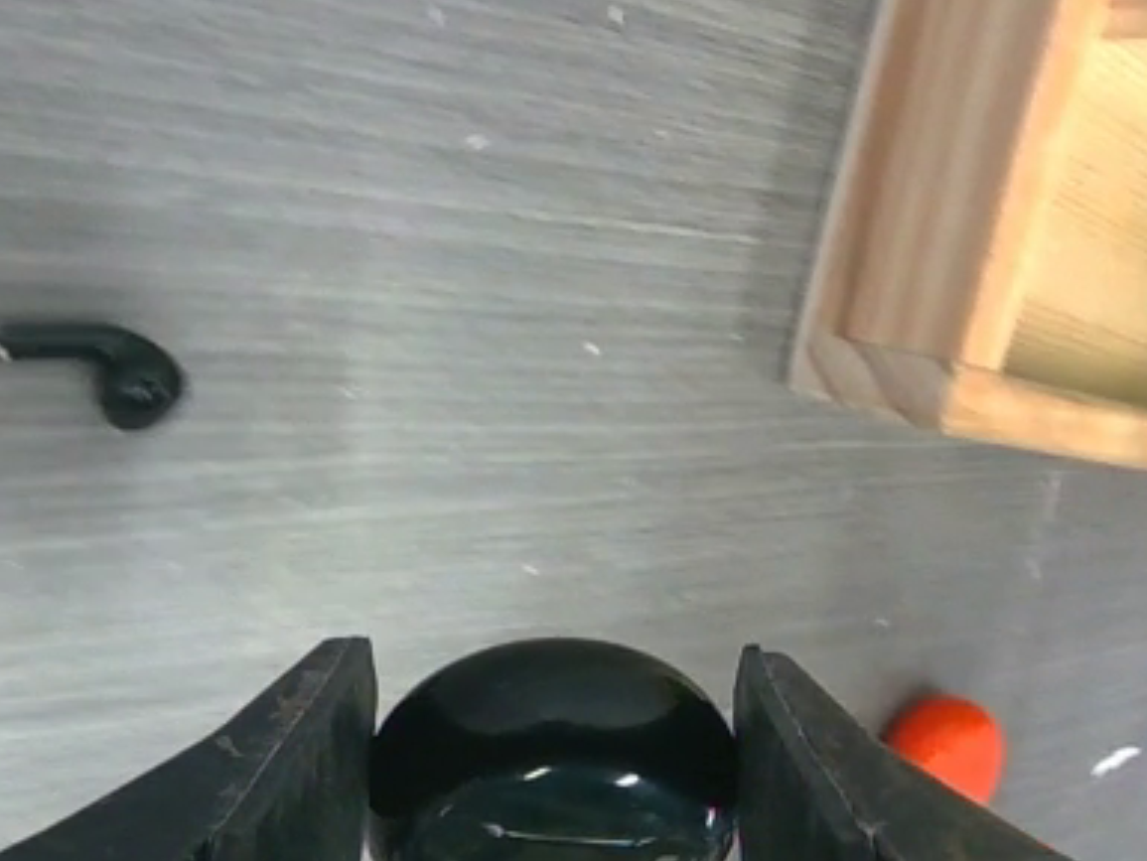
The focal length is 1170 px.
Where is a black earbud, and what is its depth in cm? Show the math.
Pixel: (138, 382)
Endpoints: (29, 322), (173, 407)
Size in pixels = sqrt((173 - 29)^2 + (407 - 322)^2) = 167 px
Physical size: about 2.7 cm
Distance from the camera = focal length * physical size / size in pixels = 1170 * 2.7 / 167 = 18.9 cm
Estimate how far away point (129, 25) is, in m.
0.192
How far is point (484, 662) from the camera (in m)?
0.140
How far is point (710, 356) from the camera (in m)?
0.286
